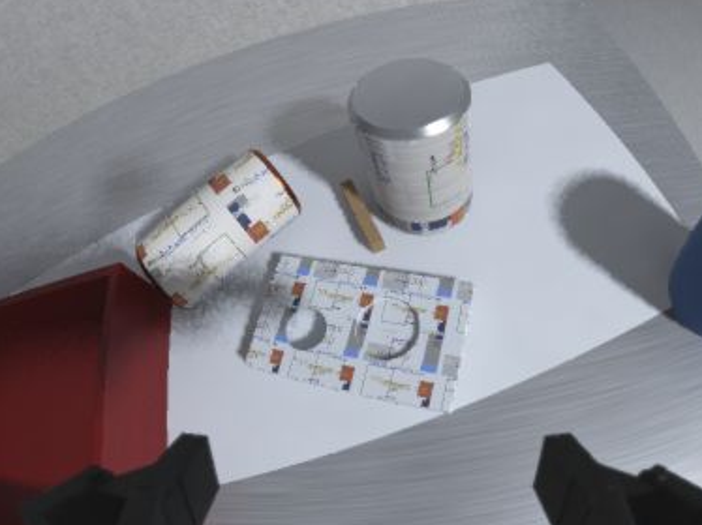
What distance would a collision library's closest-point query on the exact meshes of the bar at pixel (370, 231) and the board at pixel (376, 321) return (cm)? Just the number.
2

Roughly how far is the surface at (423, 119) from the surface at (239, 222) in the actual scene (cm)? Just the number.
15

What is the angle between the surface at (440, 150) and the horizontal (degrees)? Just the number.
90

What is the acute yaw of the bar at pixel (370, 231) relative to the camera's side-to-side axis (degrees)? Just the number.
68

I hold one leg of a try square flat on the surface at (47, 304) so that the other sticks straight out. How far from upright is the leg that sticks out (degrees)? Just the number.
90

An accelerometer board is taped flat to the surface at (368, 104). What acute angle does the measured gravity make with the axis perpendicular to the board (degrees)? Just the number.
0

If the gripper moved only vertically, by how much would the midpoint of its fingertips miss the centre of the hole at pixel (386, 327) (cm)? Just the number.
9

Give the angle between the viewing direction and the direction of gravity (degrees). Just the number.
31

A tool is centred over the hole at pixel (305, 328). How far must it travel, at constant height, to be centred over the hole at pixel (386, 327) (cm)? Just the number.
6

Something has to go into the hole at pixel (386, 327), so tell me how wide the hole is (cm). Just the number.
4

